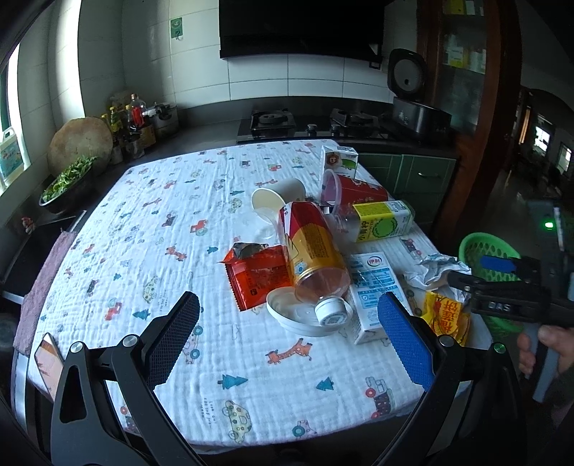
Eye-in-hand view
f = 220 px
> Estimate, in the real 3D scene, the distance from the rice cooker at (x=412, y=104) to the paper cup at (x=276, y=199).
94.5 centimeters
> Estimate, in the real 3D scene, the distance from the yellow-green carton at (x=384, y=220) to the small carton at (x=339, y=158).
14.3 centimeters
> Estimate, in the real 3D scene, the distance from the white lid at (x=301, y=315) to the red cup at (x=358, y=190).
22.7 centimeters
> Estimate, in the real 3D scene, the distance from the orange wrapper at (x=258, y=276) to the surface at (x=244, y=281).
1.9 centimeters
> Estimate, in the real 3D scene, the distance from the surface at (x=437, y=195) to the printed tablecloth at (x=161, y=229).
127.0 centimeters
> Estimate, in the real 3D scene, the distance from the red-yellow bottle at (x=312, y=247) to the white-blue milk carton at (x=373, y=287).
8.6 centimeters
